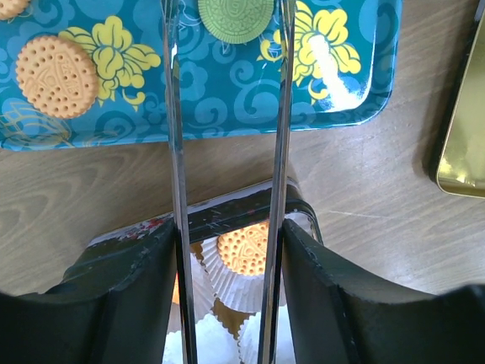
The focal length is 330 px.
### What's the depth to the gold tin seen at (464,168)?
241 mm

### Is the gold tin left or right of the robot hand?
right

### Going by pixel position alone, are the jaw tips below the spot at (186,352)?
no

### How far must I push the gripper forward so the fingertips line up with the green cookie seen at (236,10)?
119 mm

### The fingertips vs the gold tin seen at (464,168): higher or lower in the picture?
lower

